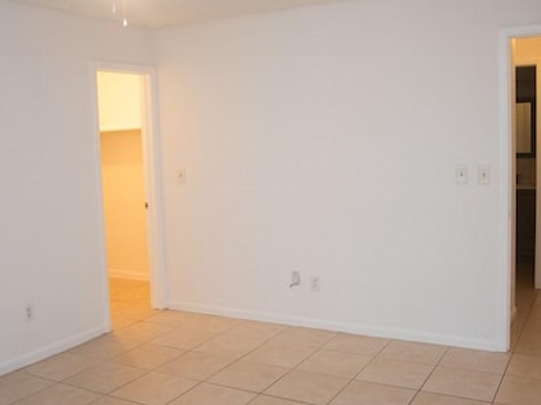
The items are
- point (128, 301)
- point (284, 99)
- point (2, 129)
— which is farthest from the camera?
point (128, 301)

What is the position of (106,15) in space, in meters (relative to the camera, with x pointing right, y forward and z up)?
(-1.21, 4.19, 1.38)

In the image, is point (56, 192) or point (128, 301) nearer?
point (56, 192)

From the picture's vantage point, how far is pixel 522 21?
138 inches

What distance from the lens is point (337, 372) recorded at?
356 cm

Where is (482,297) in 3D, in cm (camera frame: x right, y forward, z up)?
(139, 379, -62)

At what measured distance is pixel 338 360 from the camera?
12.3ft

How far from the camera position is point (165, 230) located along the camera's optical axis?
4.99 metres

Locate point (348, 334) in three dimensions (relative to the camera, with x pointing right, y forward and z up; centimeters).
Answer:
(57, 424, -96)

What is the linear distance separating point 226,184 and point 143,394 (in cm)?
184

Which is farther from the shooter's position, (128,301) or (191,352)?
(128,301)

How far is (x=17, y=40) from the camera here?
3729 millimetres

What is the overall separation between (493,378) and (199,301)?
2.44 meters

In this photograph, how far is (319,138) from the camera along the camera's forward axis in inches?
165

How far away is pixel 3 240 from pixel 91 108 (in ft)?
3.77

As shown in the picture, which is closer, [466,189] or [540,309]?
[466,189]

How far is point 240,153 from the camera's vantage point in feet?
14.9

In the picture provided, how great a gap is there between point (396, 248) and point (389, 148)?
0.70m

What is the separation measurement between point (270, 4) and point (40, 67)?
1.64 m

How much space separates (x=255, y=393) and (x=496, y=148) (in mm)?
2112

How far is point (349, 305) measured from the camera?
4.25 m

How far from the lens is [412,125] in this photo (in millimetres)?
3873

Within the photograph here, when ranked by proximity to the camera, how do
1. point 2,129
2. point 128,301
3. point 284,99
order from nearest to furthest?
point 2,129
point 284,99
point 128,301
